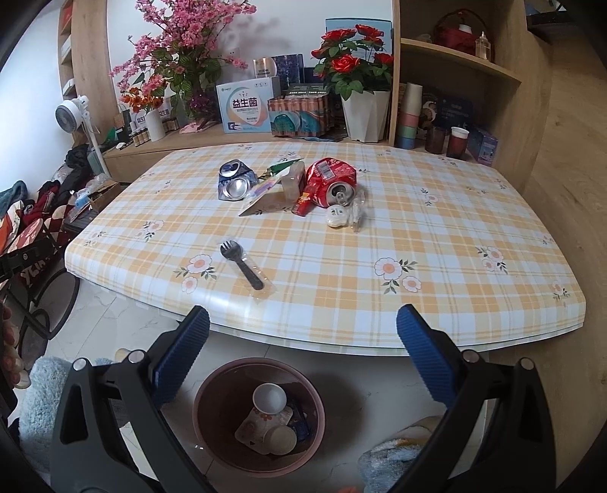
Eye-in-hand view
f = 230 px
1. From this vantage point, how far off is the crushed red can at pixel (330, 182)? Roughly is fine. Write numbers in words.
Thirty-eight centimetres
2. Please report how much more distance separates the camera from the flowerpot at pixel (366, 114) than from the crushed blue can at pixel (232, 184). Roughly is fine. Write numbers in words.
Twenty-one centimetres
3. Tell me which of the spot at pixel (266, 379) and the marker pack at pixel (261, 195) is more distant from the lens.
The spot at pixel (266, 379)
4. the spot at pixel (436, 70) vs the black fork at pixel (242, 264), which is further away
The spot at pixel (436, 70)
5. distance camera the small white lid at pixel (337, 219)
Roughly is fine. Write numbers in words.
Thirty-six centimetres
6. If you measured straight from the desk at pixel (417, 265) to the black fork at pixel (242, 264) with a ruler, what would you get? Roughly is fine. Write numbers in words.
Twenty-four centimetres
